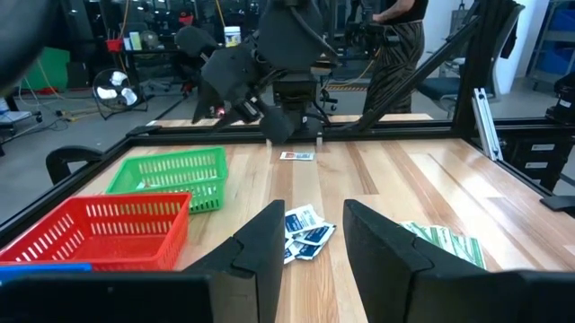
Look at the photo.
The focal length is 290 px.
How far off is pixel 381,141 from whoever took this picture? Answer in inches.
24.9 inches
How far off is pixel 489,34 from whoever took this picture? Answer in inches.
21.0 inches
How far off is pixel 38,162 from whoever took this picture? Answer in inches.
102.6 inches
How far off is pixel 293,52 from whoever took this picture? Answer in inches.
11.2 inches
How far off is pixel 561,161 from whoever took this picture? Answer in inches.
24.8 inches
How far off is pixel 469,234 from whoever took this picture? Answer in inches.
13.9 inches
